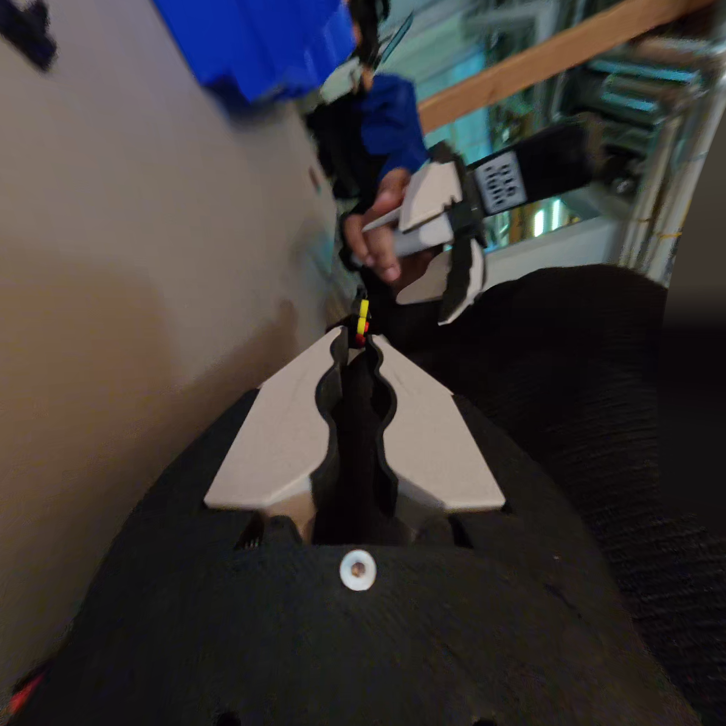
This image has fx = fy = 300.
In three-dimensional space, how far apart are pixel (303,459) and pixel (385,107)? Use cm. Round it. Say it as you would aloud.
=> Two hundred fifty-nine centimetres
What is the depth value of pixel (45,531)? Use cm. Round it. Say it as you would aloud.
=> Eight centimetres
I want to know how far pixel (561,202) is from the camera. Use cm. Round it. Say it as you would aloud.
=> Three hundred twenty-five centimetres
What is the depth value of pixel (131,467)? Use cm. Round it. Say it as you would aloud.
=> Ten centimetres
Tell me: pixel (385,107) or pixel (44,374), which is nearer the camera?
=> Pixel (44,374)
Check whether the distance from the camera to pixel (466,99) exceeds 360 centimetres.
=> No
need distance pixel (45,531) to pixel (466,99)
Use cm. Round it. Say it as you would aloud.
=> Two hundred ninety-five centimetres
